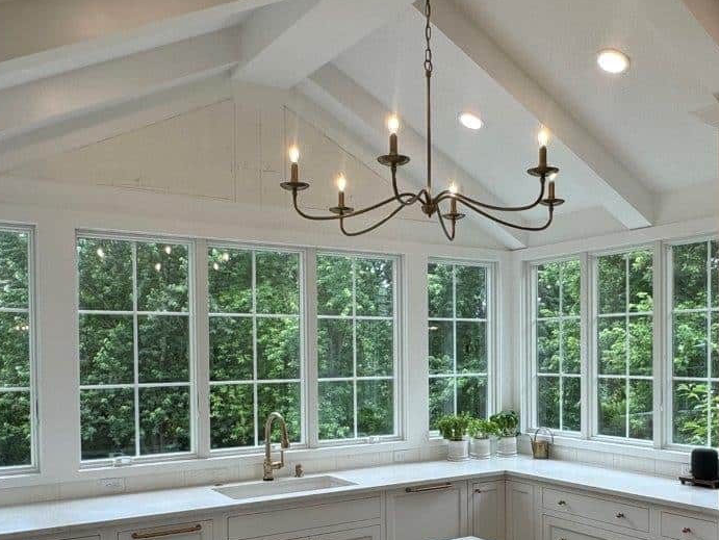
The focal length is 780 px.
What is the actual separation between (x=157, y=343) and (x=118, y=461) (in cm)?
64

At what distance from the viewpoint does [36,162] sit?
3.94 meters

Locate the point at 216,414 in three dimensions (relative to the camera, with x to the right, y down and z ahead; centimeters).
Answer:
(-78, 81, 431)

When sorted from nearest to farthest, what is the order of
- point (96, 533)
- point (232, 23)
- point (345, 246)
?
point (96, 533), point (232, 23), point (345, 246)

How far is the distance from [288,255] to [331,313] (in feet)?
1.44

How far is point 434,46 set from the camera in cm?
386

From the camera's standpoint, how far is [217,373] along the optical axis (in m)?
4.34

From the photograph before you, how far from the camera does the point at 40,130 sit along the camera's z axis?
3950 millimetres

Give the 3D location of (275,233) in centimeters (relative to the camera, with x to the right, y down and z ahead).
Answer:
(-47, -19, 450)

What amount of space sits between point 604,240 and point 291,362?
2.02 meters

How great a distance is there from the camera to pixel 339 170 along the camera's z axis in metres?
4.72

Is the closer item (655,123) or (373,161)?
(655,123)

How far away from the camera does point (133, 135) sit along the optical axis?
4160mm

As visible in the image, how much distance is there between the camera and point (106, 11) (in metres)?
2.90

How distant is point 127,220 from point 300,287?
3.44 ft

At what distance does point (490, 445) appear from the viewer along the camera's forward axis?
4.97 meters

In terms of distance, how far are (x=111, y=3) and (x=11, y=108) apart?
2.94ft

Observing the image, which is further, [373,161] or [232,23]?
[373,161]

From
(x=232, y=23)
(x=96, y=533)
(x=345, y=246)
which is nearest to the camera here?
(x=96, y=533)

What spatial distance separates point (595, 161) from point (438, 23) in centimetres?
115

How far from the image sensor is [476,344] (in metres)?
5.33

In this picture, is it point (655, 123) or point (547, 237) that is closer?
point (655, 123)

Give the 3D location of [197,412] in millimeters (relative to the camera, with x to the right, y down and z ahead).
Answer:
(-873, 778, 4217)
